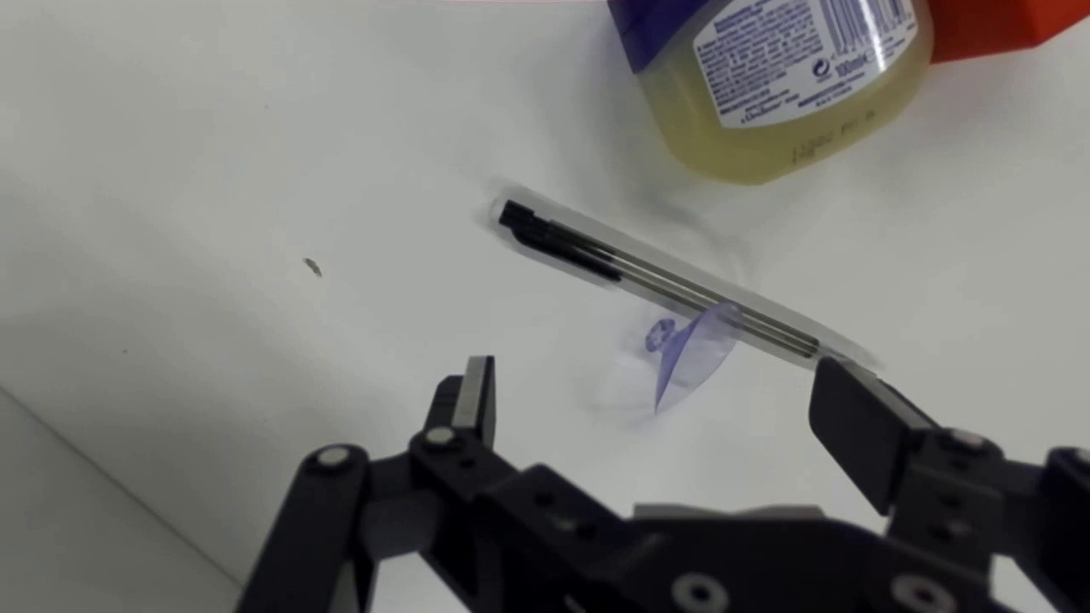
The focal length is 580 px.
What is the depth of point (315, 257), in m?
0.20
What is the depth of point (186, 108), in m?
0.18
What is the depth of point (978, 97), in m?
0.19
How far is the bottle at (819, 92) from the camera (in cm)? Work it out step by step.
Physical size ≈ 6.8 cm
Edge pixels: (643, 92), (915, 92)
Apparent size = 915 - 643 = 272 px
Depth = focal length · physical size / apparent size = 580 · 6.8 / 272 = 14.5 cm
